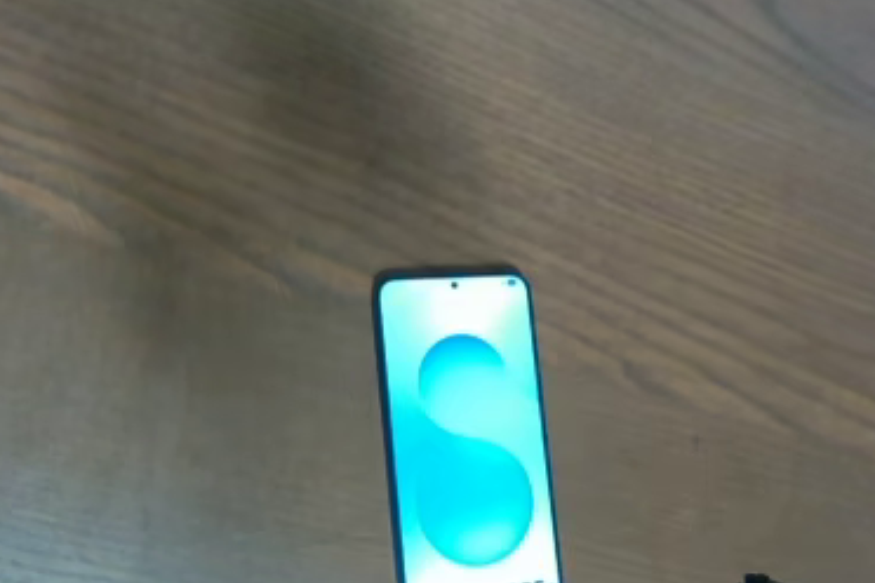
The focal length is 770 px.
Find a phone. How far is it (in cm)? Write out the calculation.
Location: (457, 344)
Edge pixels: (387, 457), (546, 440)
Size in the image = √((546 − 387)² + (457 − 440)²) = 160 px
Real size ≈ 7.5 cm
Depth = focal length × real size / size in the image = 770 × 7.5 / 160 = 36.1 cm
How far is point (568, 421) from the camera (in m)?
0.362
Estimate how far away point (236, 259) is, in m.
0.331
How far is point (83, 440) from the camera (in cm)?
30.5
